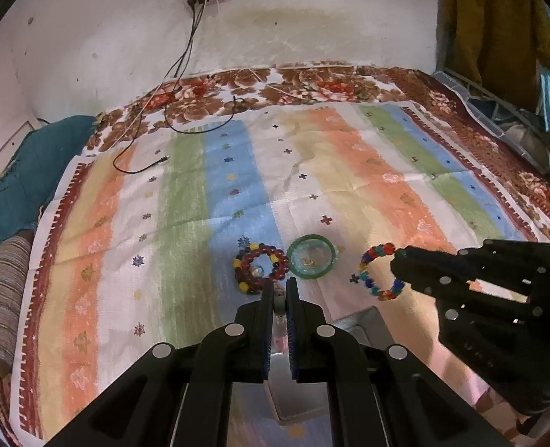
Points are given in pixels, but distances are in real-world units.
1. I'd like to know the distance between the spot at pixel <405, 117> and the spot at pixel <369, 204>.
53.2 centimetres.
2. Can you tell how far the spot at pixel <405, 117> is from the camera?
68.4 centimetres.
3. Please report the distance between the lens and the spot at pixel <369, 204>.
41.3 centimetres.
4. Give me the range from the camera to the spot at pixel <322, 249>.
35.9 centimetres.
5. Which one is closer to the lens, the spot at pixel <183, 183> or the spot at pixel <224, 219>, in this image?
The spot at pixel <224, 219>.
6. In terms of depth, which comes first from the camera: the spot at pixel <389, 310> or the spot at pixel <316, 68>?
The spot at pixel <389, 310>.
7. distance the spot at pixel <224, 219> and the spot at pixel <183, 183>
15.3 centimetres.
